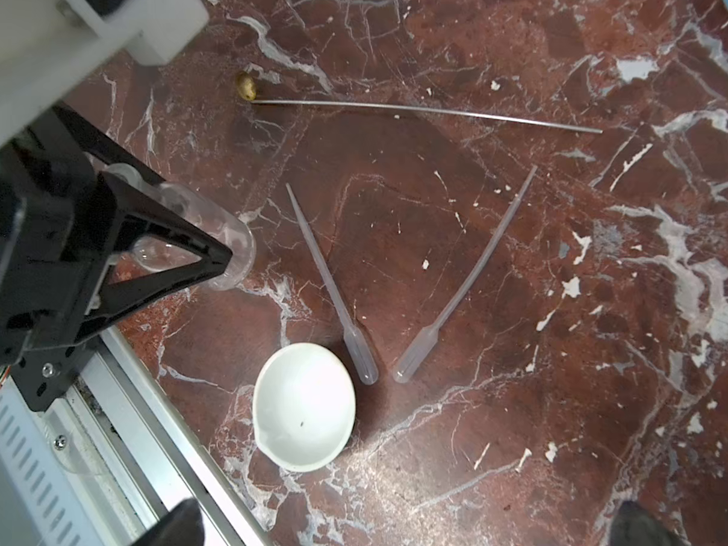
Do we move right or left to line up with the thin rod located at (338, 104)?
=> left
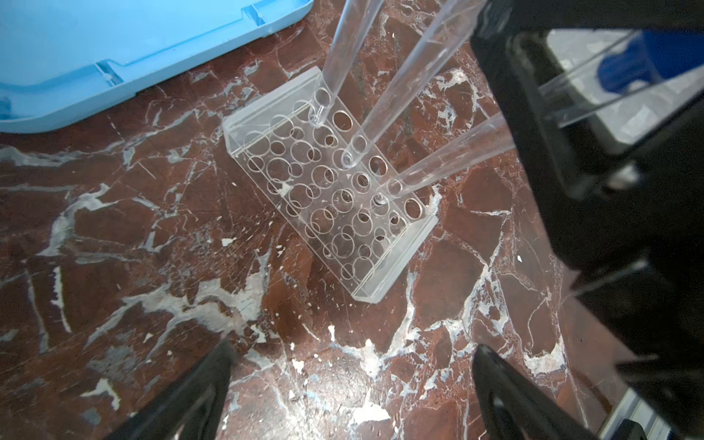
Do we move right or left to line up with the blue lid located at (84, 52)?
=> left
